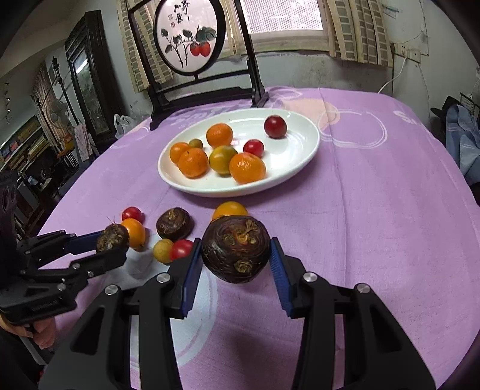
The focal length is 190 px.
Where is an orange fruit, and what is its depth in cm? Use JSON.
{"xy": [192, 163], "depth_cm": 24.5}
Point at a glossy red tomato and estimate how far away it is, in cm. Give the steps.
Pixel: (254, 146)
Opposite edges: (245, 143), (263, 150)
Apparent size = √((263 − 245)² + (150 − 143)²) = 19 px
True size ≈ 2.7 cm
Depth = focal length × true size ÷ apparent size = 190 × 2.7 ÷ 19 = 27.0 cm
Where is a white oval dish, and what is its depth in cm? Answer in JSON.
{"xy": [285, 156], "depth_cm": 25.8}
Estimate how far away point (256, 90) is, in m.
0.401
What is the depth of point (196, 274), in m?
0.094
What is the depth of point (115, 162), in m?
0.394
